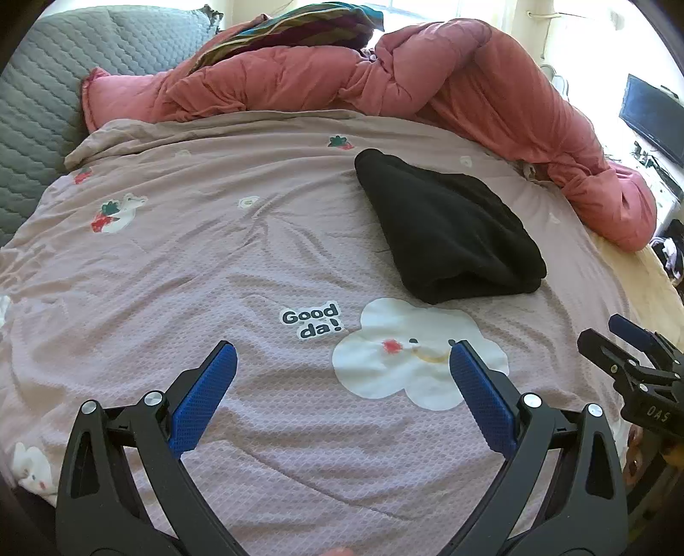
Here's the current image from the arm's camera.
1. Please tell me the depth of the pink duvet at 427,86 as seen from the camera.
Around 47.2cm
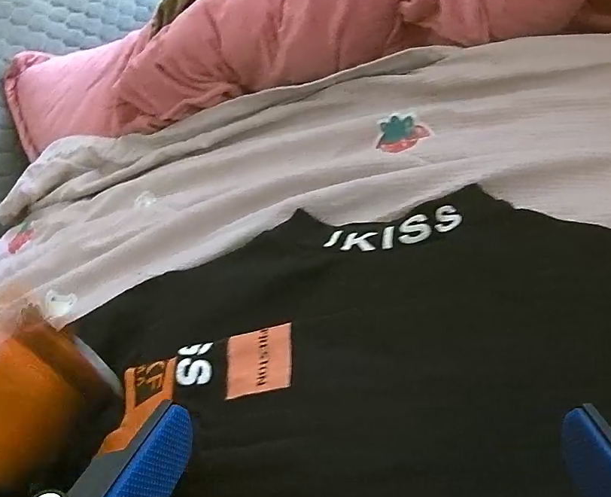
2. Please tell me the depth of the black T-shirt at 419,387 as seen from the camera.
Around 20.8cm
